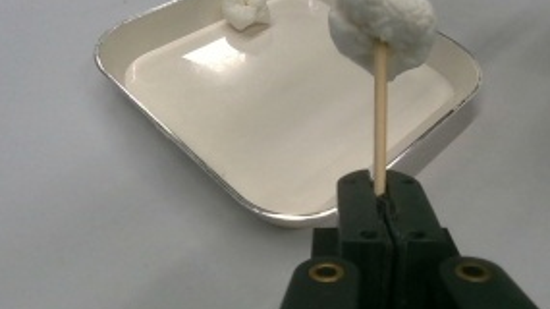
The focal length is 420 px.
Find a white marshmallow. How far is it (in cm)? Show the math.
Location: (246, 8)
Edge pixels: (223, 16), (264, 3)
Size in pixels = √((264 − 223)² + (16 − 3)²) = 43 px
True size ≈ 2.4 cm
Distance = focal length × true size ÷ size in pixels = 420 × 2.4 ÷ 43 = 23.4 cm
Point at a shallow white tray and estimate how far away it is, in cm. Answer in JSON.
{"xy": [255, 97], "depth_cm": 20.9}
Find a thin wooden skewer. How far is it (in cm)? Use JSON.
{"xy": [381, 49], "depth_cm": 11.5}
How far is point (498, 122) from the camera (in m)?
0.221
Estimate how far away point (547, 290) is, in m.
0.165
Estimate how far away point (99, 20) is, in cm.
23.6
